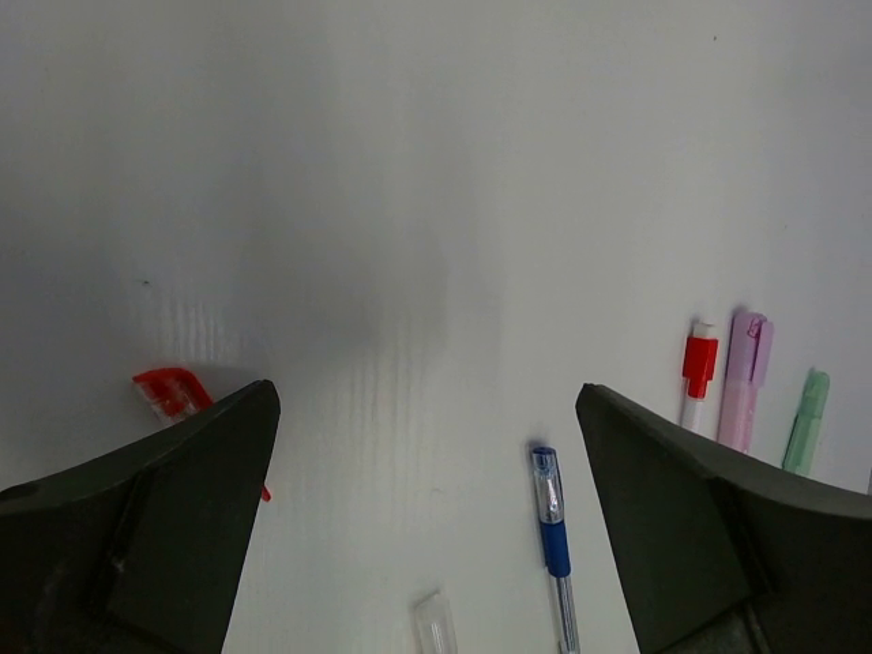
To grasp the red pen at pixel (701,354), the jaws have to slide right.
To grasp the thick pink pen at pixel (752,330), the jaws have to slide right.
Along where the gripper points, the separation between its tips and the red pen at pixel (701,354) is 10 centimetres.
